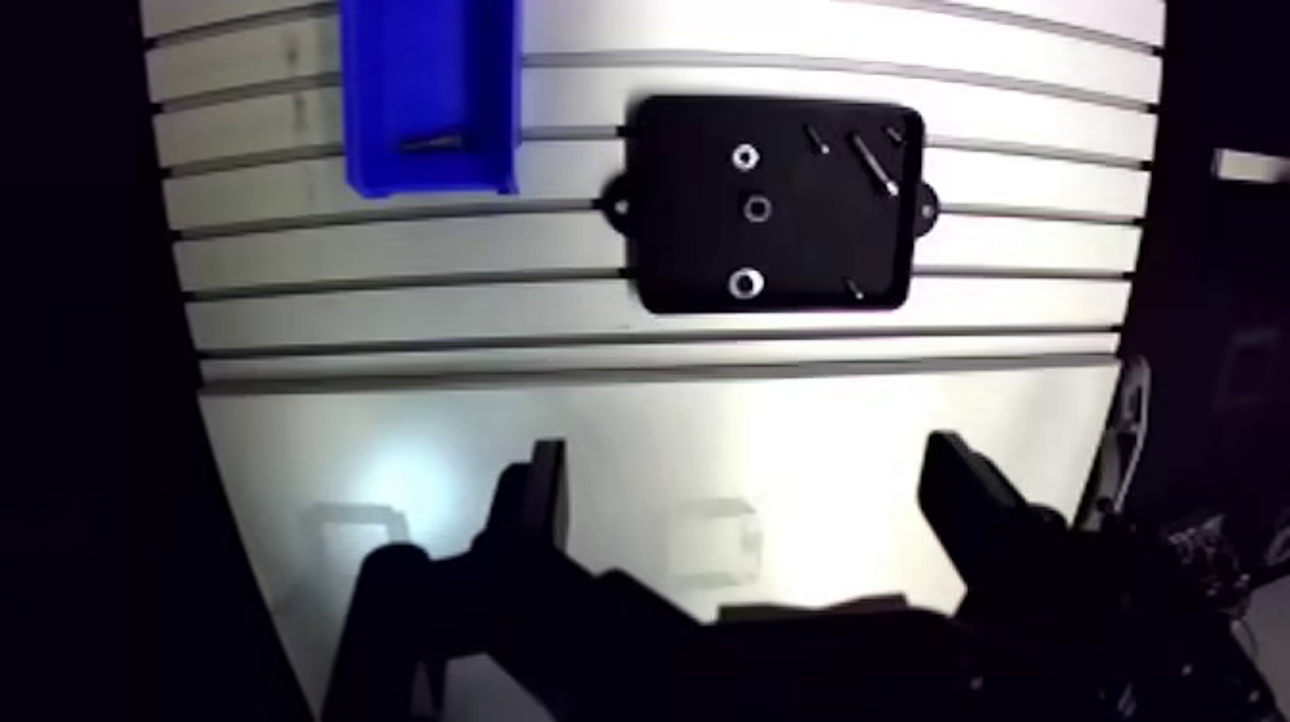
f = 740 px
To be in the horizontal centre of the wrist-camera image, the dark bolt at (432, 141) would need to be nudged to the right.
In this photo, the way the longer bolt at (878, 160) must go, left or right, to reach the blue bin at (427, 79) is left.
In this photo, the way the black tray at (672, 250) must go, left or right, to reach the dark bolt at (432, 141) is left.
